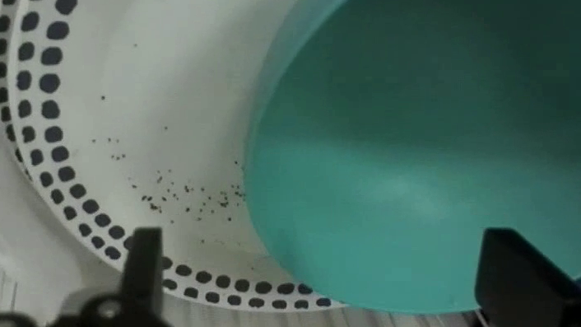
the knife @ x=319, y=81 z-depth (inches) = No knife in this image.
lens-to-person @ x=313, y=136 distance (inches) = Not in this picture.
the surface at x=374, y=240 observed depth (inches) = 10
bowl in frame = Yes.
